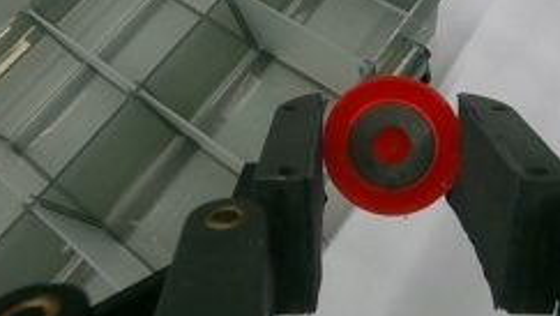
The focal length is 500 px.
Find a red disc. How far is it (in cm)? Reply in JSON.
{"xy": [399, 91], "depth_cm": 8.7}
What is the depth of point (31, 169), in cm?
20.5
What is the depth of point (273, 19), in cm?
18.1
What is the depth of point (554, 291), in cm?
7.5
